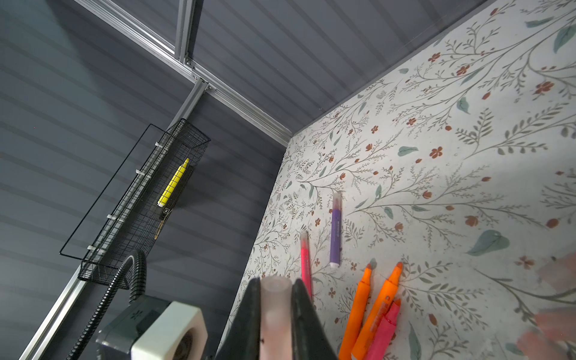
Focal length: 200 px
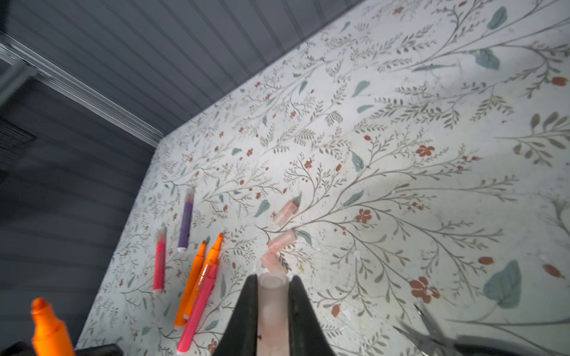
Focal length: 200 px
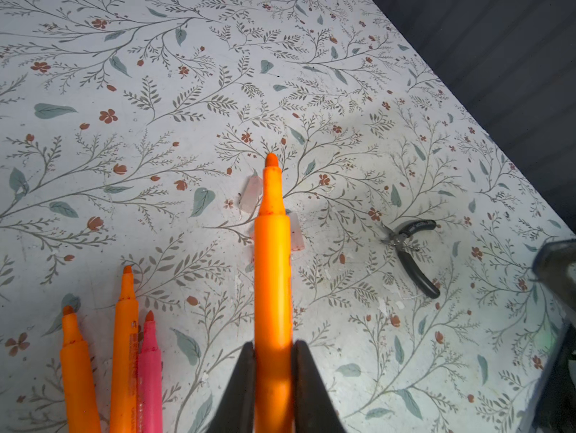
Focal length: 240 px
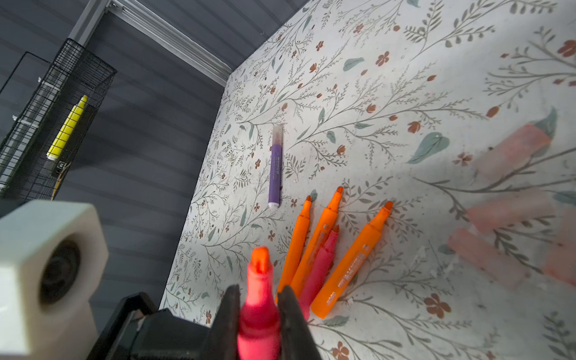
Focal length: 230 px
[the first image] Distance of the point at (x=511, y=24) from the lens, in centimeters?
27.2 cm
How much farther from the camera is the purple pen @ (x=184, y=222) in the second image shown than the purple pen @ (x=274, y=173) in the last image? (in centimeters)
6.5 cm
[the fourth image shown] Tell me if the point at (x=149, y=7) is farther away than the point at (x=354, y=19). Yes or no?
yes
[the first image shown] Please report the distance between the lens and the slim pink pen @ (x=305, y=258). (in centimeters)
39.5 cm
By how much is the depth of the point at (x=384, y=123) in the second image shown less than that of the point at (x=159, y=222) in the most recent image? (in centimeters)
33.2 cm
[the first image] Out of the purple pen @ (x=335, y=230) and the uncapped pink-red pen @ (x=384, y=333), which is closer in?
the uncapped pink-red pen
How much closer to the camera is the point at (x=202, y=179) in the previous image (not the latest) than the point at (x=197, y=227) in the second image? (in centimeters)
15.4 cm
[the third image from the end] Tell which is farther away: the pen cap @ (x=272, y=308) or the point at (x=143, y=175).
the point at (x=143, y=175)
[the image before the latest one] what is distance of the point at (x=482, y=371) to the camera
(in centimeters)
27.4 cm
